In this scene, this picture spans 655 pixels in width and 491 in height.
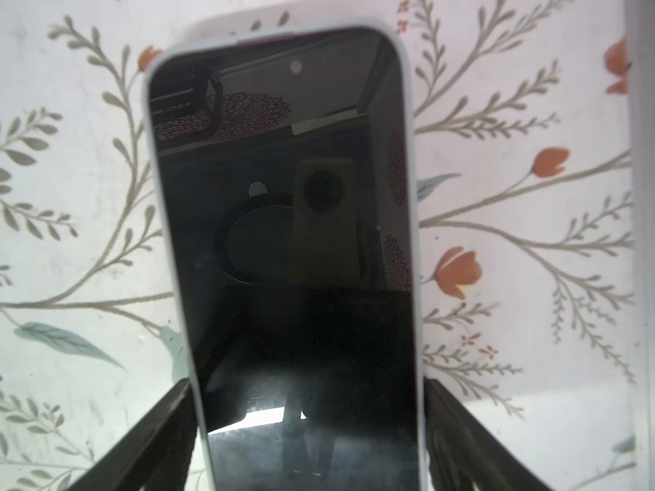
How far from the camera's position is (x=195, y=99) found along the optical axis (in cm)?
7.6

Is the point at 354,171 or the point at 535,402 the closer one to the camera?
the point at 354,171

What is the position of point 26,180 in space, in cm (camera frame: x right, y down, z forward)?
(-10.2, -2.1, 8.6)

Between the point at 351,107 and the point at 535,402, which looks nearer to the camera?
the point at 351,107

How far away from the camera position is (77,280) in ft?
0.302

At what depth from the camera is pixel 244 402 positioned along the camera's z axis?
0.296ft

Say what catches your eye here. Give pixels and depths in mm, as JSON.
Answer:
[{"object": "phone", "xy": [285, 213], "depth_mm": 84}, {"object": "tabletop", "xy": [47, 298], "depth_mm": 93}]

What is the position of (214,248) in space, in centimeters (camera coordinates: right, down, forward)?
(-3.5, 0.1, 8.4)

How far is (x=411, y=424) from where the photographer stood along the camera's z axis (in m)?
0.093

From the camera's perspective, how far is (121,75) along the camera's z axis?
0.082 m

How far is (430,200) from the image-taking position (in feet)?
0.300

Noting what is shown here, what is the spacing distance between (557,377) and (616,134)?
7.7cm

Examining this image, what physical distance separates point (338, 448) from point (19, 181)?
13.7cm

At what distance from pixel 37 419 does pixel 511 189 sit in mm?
189

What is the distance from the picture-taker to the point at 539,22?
8.4 centimetres

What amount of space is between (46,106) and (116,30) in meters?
0.033

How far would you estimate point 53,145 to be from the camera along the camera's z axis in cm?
8.5
